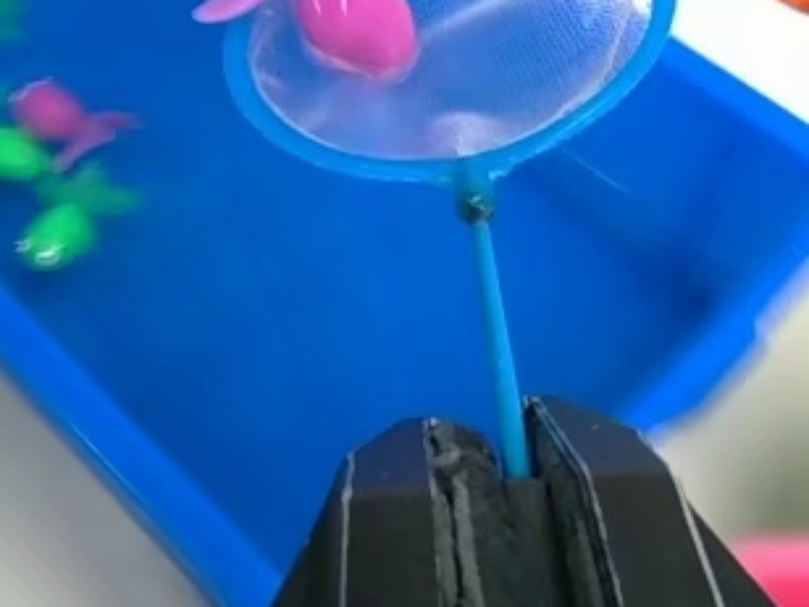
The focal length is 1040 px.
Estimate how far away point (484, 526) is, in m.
0.073
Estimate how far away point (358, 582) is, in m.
0.066
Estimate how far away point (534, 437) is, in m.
0.087
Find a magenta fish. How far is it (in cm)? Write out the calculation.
Pixel: (45, 109)
Edge pixels: (42, 82), (97, 148)
Apparent size = sqrt((97 - 42)^2 + (148 - 82)^2) = 86 px
Actual size: about 2.8 cm
Distance = focal length * actual size / apparent size = 1040 * 2.8 / 86 = 33.9 cm
